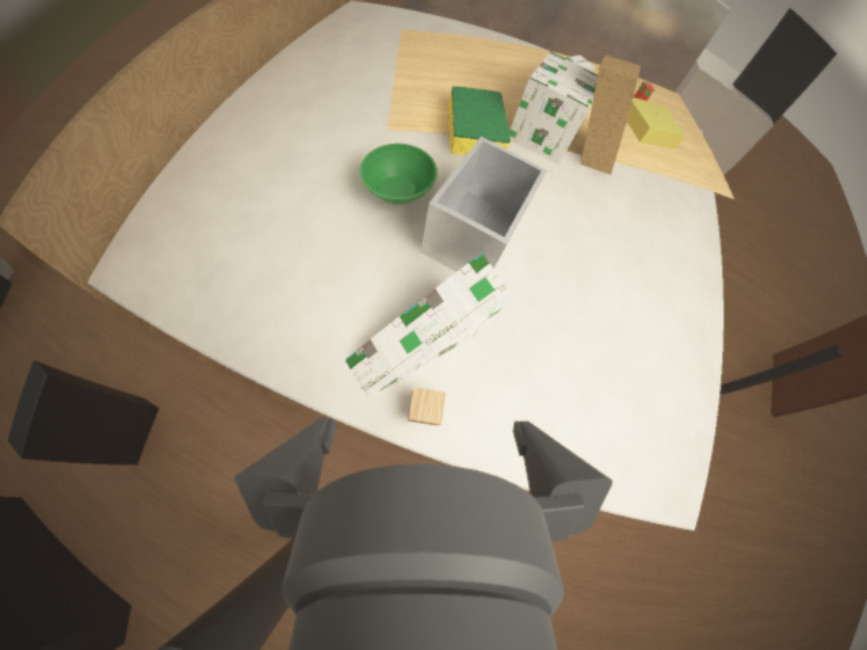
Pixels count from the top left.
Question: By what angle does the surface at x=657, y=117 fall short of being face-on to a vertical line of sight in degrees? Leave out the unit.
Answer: 0

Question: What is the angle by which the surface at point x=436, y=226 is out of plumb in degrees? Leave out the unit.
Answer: 0

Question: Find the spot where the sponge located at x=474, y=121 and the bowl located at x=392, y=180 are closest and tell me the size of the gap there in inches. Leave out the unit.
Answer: 2.1

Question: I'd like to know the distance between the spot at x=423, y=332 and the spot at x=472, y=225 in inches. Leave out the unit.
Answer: 4.0

